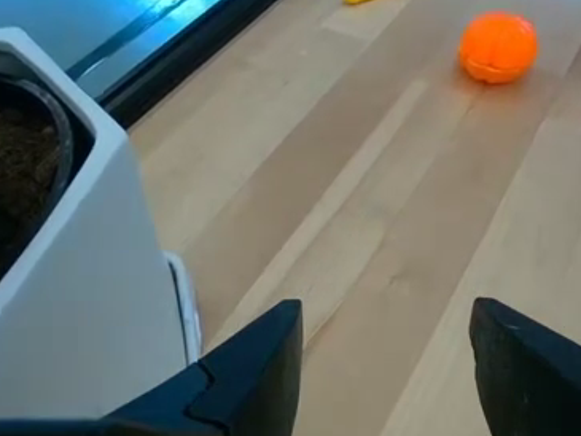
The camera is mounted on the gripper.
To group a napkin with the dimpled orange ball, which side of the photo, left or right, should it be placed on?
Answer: Right
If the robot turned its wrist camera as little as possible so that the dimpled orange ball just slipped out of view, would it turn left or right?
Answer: Left
